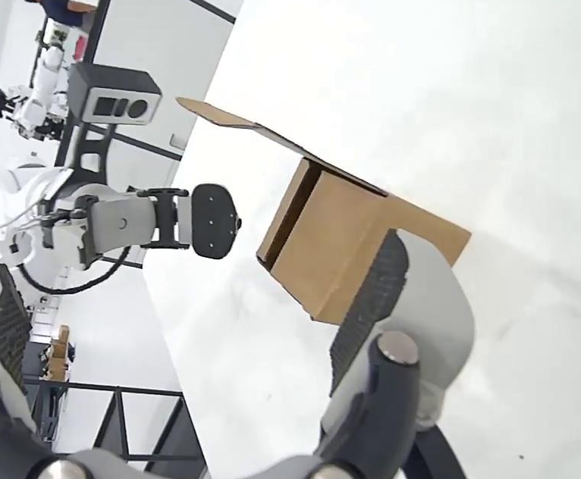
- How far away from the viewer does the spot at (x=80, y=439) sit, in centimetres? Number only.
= 285
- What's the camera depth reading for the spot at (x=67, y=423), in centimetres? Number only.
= 327
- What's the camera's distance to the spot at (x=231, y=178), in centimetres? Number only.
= 52
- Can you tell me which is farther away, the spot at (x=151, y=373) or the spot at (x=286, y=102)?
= spot at (x=151, y=373)
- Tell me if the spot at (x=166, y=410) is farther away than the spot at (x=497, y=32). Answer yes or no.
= Yes.
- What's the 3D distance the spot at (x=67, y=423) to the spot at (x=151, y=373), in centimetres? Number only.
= 210
